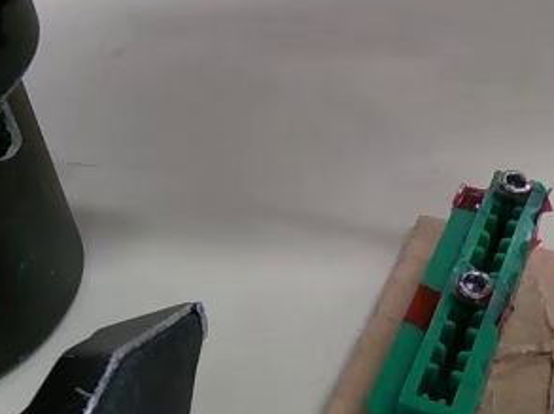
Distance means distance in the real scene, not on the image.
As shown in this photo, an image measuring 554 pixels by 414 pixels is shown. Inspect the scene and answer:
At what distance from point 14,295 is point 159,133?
0.047 m

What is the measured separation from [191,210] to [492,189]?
0.161ft

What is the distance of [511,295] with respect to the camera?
3.74 inches

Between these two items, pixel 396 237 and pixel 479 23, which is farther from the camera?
pixel 479 23

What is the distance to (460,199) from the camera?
0.365 feet

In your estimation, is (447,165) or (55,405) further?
(447,165)

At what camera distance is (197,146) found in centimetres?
13.9

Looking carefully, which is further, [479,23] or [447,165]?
[479,23]

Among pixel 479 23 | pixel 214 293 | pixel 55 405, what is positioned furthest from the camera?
pixel 479 23

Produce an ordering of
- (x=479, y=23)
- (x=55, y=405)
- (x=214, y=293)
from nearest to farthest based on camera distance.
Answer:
1. (x=55, y=405)
2. (x=214, y=293)
3. (x=479, y=23)

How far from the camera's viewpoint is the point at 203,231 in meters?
0.123

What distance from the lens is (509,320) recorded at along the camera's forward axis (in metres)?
0.102

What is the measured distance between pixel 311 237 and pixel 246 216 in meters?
0.012

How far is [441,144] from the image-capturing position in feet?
0.447

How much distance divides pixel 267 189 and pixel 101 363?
0.057 m

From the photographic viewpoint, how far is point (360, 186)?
0.422 ft

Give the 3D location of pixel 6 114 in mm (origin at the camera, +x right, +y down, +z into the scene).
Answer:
(-31, -10, 94)

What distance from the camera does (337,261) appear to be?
0.381 ft

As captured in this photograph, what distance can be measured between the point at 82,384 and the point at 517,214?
6.3 cm

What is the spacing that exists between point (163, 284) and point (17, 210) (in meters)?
0.023

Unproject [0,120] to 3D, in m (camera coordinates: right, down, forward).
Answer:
(-0.031, -0.010, 0.092)

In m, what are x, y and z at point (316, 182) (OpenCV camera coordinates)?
(0.007, -0.004, 0.130)

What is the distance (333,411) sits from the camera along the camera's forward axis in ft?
0.307
